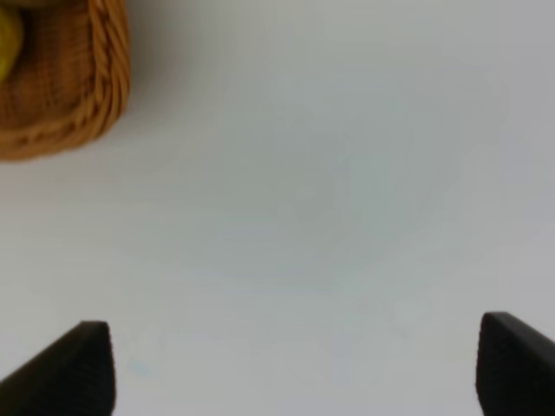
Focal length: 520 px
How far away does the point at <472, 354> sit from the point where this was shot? 10.0 centimetres.
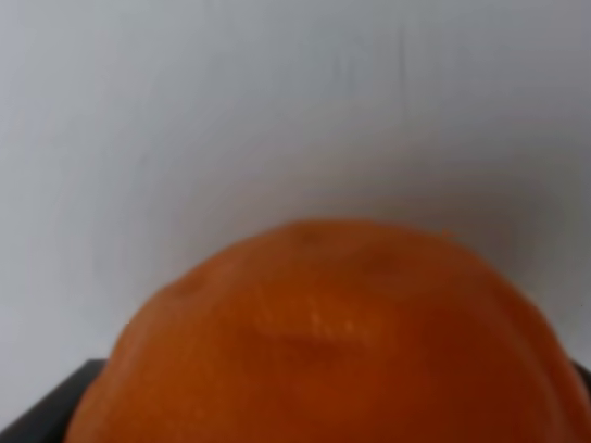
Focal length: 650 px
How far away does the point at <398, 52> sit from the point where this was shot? 13.2 centimetres.
